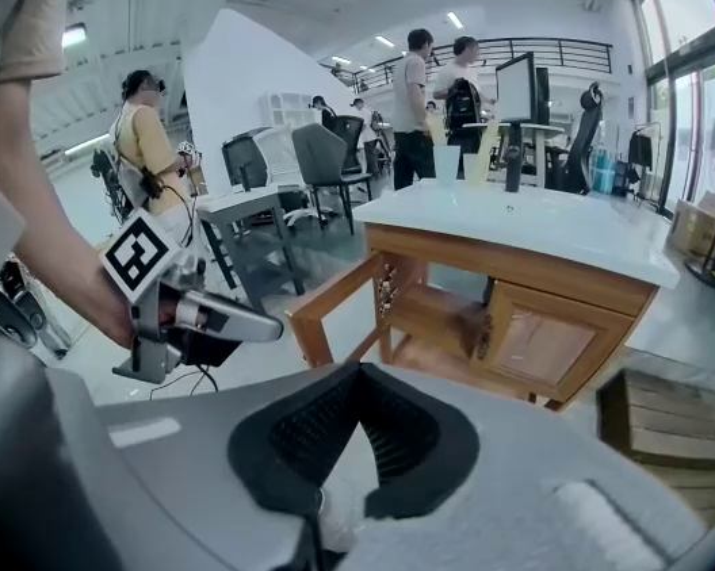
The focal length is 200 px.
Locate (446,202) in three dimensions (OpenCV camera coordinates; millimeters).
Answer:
(194, -179, 401)

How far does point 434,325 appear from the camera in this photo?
0.577 meters

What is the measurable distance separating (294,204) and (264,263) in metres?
0.745

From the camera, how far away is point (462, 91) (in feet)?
3.717

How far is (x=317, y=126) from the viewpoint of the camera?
1.011m

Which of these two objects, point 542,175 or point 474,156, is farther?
point 542,175

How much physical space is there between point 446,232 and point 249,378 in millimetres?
1069

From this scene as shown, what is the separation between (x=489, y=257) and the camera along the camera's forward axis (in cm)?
31.4

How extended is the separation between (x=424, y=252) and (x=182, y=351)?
16.14 inches

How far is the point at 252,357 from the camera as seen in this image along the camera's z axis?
1.020 metres

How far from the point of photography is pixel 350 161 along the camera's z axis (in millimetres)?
1886

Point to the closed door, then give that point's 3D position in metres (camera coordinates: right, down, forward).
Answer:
[542, 341], at (0.366, 0.121, 0.323)

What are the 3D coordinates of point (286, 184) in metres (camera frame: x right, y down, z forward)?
(-0.585, -0.814, 1.496)

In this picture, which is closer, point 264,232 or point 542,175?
point 542,175

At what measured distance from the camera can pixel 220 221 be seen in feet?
2.915

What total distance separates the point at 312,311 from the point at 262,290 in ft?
3.372

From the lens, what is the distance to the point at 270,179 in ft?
5.167

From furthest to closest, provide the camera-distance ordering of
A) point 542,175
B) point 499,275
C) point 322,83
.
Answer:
1. point 322,83
2. point 542,175
3. point 499,275
